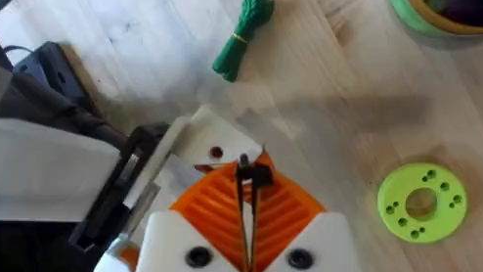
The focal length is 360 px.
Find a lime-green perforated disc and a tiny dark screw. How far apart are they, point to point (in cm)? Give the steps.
Lime-green perforated disc: pixel (423, 229), depth: about 39.4 cm
Tiny dark screw: pixel (199, 255), depth: about 13.0 cm
Offset in the image plane: about 21.9 cm
Depth offset = 39.4 - 13.0 = 26.4 cm
Straight-line distance = sqrt(offset in the image plane^2 + depth offset^2) = sqrt(21.9^2 + 26.4^2) = 34.3 cm
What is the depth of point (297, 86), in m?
0.413
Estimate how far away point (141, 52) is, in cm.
43.6
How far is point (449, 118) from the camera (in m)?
0.394
